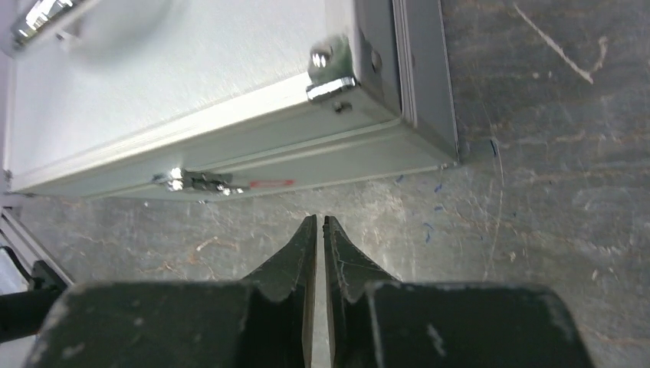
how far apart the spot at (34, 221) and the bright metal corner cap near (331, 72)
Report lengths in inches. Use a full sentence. The distance separating the spot at (34, 221) and the bright metal corner cap near (331, 72) is roughly 27.7 inches.
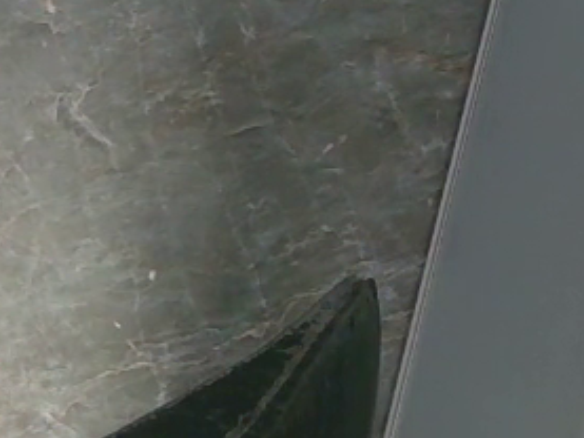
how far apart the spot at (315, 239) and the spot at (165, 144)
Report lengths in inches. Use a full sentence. The distance separating the spot at (315, 239) and the spot at (165, 144) is roughly 1.9 inches.
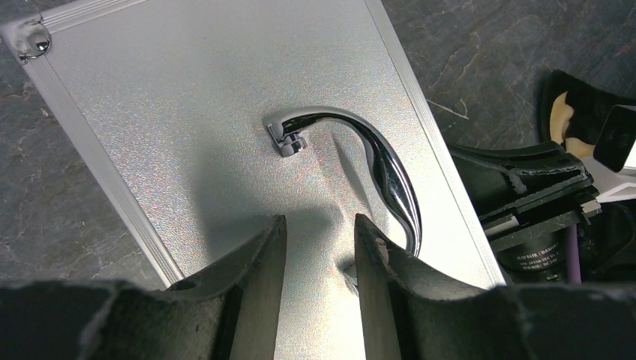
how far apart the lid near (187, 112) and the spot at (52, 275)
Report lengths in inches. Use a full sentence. The distance separating the lid near (187, 112) and the spot at (52, 275) is roughly 8.8 inches.
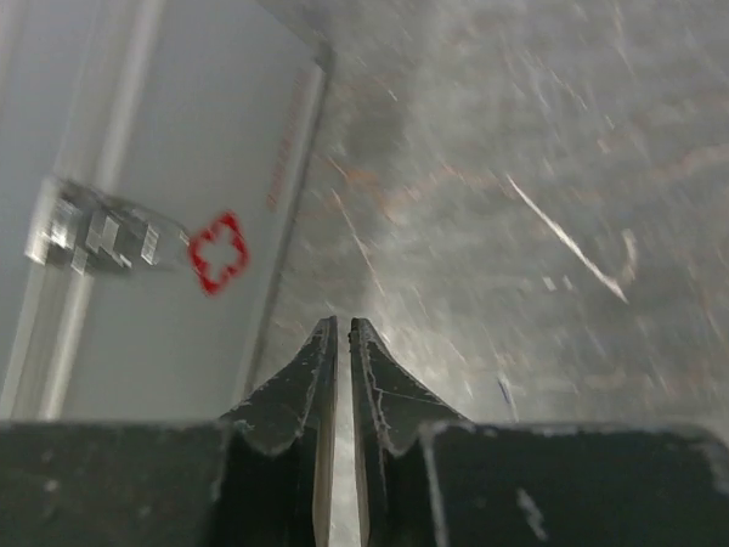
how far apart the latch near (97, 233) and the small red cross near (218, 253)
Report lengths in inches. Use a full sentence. The distance separating the latch near (97, 233) and the small red cross near (218, 253) is roughly 2.5 inches.
